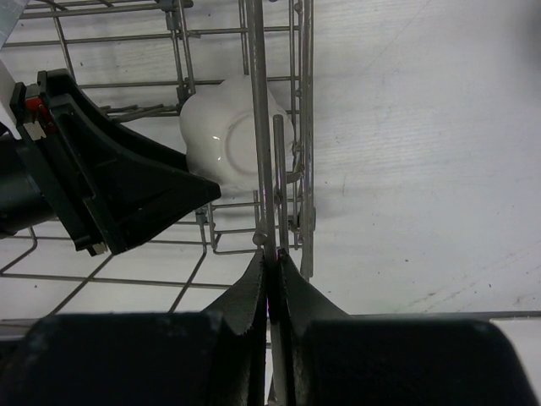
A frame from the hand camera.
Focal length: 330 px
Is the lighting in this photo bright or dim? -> Dim
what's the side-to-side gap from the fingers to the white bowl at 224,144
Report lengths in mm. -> 38 millimeters left
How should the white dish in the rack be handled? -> Gently, to avoid chipping it
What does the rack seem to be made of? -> It seems to be made of metal wire.
